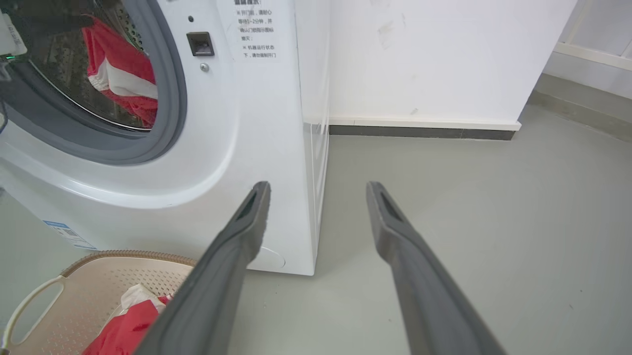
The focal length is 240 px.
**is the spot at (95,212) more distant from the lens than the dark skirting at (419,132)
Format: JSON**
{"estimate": false}

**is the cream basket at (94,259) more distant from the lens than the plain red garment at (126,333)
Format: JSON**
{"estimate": true}

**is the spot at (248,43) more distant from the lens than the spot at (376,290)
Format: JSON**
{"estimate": false}

